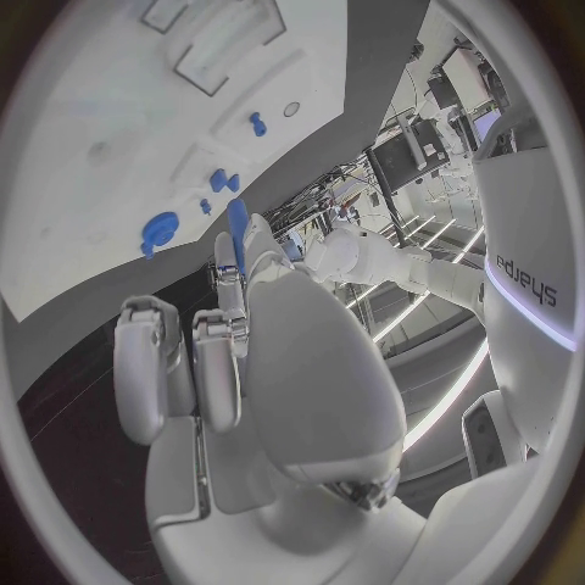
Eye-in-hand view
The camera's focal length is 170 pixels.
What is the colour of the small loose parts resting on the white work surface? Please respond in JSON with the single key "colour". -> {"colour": "blue"}
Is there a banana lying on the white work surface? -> No, there is no banana on the white work surface.
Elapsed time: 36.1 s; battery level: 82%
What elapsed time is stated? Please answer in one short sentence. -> The stated elapsed time is 36.1 s.
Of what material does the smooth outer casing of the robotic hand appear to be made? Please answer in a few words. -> Hard plastic
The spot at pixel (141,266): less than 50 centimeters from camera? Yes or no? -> yes
